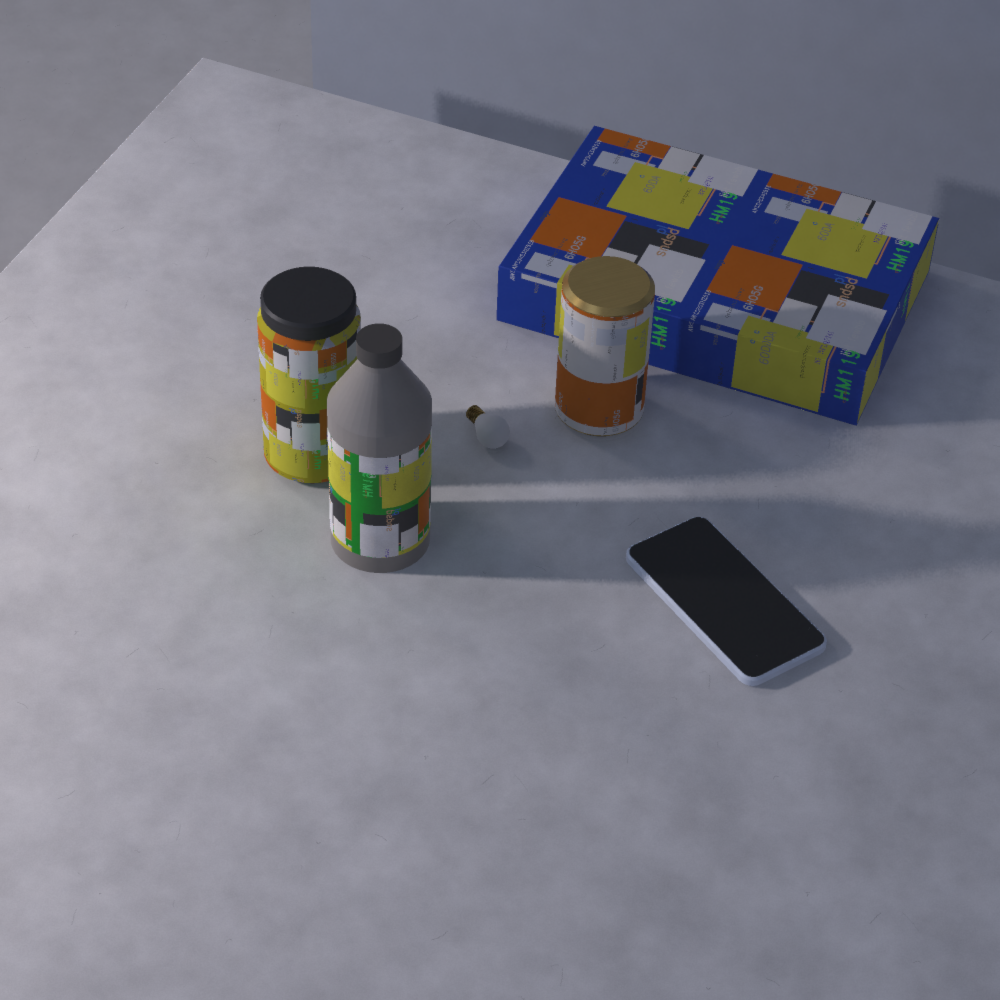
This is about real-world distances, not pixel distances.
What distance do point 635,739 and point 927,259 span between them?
1.747 ft

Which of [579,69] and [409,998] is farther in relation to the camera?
[579,69]

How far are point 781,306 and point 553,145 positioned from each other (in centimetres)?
56.5

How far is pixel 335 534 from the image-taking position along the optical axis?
1.679 metres

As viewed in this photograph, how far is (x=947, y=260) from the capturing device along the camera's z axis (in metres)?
2.222

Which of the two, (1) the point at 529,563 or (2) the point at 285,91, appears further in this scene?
(2) the point at 285,91

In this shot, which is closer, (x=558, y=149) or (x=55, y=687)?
(x=55, y=687)

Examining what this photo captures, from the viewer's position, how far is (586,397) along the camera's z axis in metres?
1.758

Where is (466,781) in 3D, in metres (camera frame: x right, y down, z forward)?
(-0.021, 0.179, 1.551)

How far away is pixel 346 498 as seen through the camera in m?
1.641

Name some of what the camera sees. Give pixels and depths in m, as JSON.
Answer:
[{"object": "bottle", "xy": [379, 457], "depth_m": 1.605}, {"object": "phone", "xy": [726, 601], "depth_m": 1.660}]

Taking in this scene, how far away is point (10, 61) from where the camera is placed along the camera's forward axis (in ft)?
11.237

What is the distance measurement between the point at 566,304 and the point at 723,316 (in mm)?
147

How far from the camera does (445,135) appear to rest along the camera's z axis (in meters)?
2.049

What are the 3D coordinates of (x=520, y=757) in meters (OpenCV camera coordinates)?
(0.013, 0.165, 1.566)

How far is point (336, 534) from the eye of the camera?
1.677 meters

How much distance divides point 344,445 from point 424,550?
0.121m

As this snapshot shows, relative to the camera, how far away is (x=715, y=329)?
179.6 centimetres
